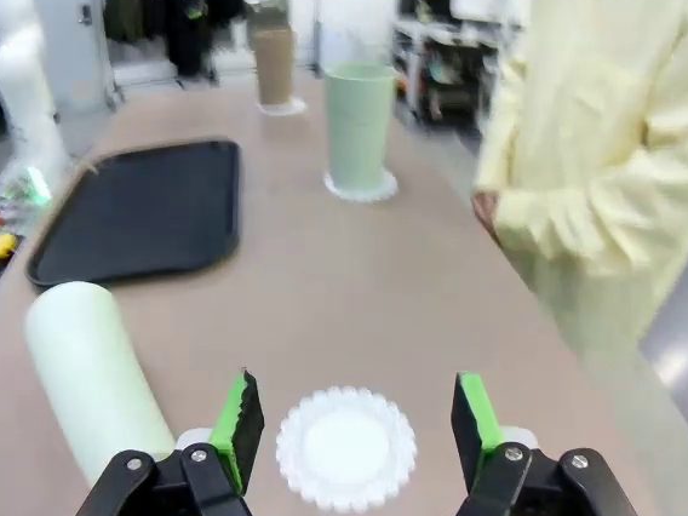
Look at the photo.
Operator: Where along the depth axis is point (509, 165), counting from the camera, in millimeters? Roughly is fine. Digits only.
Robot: 690
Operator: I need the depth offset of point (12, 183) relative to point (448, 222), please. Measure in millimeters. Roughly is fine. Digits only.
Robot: 262
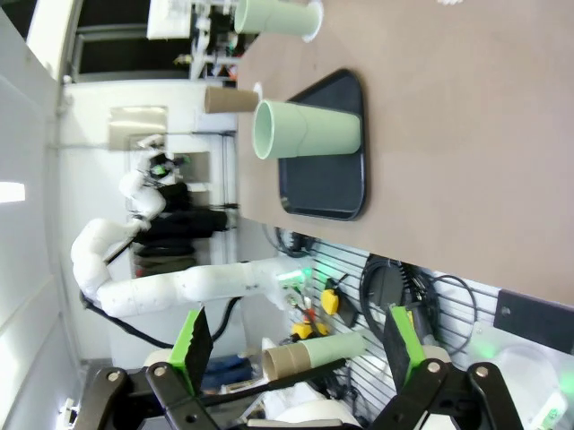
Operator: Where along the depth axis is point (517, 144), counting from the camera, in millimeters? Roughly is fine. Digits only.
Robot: 262
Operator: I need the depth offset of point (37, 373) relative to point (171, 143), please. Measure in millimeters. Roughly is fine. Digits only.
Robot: -1702
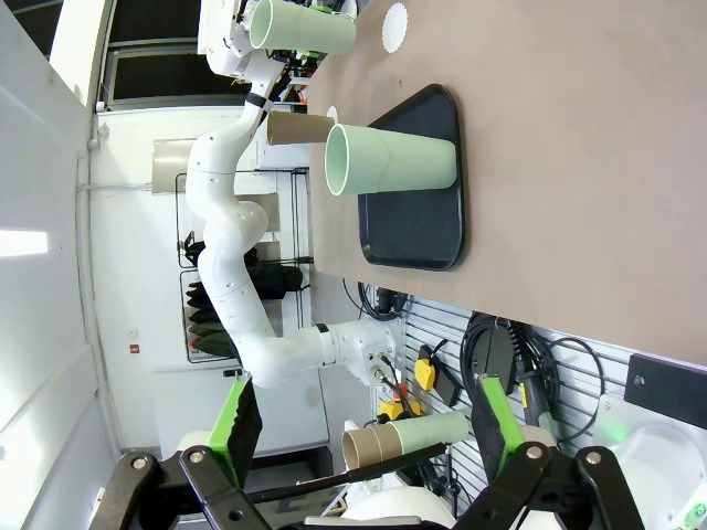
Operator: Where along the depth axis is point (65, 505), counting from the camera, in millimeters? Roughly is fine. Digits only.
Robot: 2112
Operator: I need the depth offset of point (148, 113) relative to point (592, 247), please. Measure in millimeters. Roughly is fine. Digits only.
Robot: 3274
